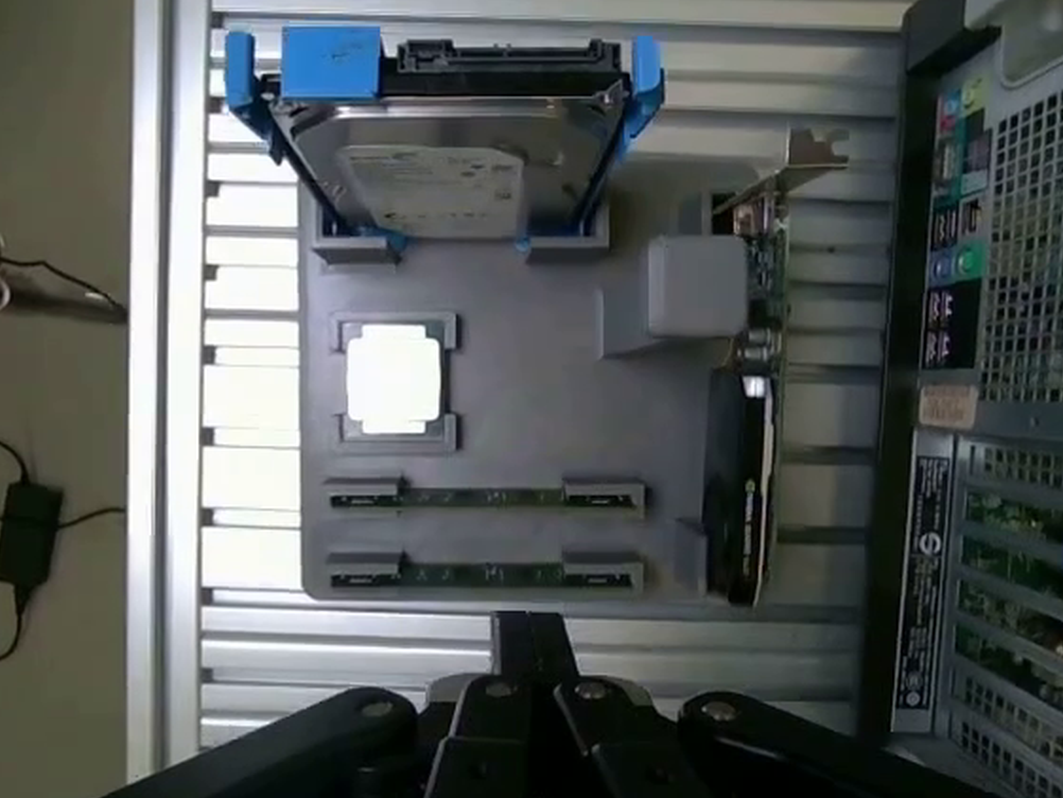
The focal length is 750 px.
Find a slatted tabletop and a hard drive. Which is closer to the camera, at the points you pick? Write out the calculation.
Slatted tabletop: at (252, 530), depth ≈ 36.4 cm
Hard drive: at (434, 159), depth ≈ 23.8 cm
Comparison: 23.8 < 36.4
Closer to the camera: hard drive
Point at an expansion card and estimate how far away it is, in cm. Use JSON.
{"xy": [738, 471], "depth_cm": 28.3}
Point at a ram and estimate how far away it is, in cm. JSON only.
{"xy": [485, 572], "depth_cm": 35.4}
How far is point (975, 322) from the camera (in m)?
0.30
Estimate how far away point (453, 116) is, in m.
0.21
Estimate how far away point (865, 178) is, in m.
0.35
